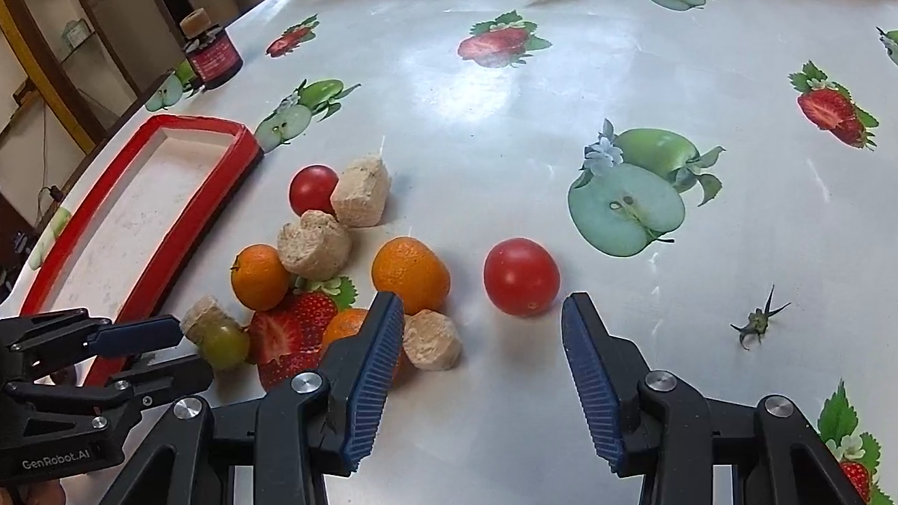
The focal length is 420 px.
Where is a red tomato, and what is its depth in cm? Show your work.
Location: (522, 275)
Opposite edges: (483, 268), (560, 287)
Size in pixels = √((560 - 483)² + (287 - 268)²) = 79 px
Real size ≈ 3.2 cm
Distance = focal length × real size / size in pixels = 420 × 3.2 / 79 = 17.0 cm
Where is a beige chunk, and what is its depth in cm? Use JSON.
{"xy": [432, 340], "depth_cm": 16.0}
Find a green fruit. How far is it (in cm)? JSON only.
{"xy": [225, 342], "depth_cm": 17.2}
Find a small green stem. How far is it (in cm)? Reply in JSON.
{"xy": [760, 319], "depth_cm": 15.0}
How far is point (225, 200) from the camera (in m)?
0.264
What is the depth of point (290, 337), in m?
0.191
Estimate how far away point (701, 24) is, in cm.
30.0
